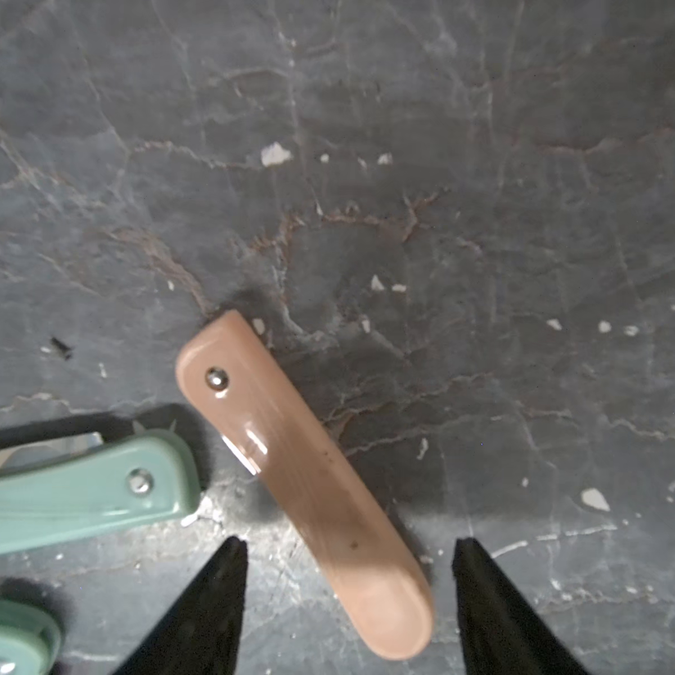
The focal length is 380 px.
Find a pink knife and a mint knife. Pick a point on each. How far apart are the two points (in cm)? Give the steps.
Pink knife: at (304, 479), depth: about 9.9 cm
Mint knife: at (11, 507), depth: about 9.3 cm
Gap in the image plane: about 7.2 cm
Depth gap = 9.9 - 9.3 = 0.6 cm
Total distance = sqrt(gap in the image plane^2 + depth gap^2) = sqrt(7.2^2 + 0.6^2) = 7.2 cm
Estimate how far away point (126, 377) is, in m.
0.097
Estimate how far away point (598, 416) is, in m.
0.103
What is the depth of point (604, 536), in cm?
10.9
